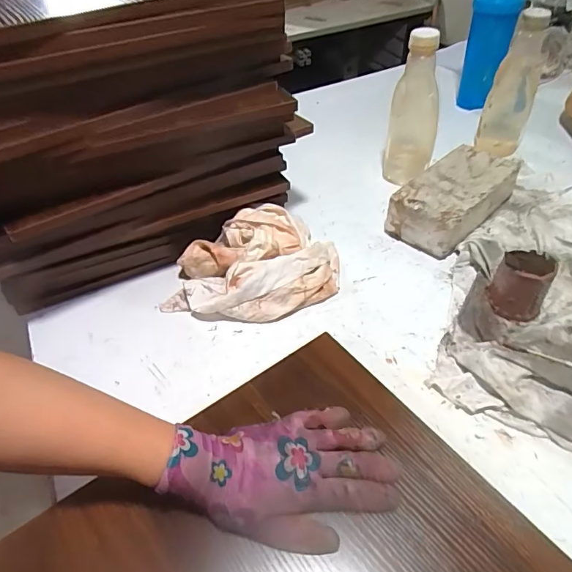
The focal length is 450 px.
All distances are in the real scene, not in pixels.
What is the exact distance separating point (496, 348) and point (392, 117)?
16.19 inches

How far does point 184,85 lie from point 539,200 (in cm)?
55.8

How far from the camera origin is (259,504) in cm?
34.8

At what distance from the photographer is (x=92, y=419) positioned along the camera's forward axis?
33.0 centimetres

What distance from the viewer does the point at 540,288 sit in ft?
1.617

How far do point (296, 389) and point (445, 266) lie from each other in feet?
0.977

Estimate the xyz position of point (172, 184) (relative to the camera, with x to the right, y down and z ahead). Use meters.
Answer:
(-0.130, -0.116, 0.516)

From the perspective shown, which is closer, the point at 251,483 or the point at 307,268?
the point at 251,483

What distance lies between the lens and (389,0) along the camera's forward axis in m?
1.518

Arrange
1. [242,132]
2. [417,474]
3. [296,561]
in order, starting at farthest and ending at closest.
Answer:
[242,132] > [417,474] > [296,561]

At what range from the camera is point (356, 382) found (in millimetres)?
457

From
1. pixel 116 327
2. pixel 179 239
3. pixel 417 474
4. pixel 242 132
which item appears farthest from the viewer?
pixel 179 239

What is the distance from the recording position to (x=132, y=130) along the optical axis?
43.7 cm

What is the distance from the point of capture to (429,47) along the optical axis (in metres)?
0.601

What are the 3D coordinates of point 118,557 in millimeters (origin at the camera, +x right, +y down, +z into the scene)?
(-130, 211, 348)

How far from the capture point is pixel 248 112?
1.556ft

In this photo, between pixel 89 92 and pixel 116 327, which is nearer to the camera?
pixel 89 92

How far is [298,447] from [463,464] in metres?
0.155

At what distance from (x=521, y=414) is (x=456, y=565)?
16.8cm

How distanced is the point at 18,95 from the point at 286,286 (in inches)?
12.53

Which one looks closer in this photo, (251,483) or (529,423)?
(251,483)

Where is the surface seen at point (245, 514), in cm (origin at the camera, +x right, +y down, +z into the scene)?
(-3.1, 17.7, 34.5)

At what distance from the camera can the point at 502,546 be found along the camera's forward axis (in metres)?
0.351
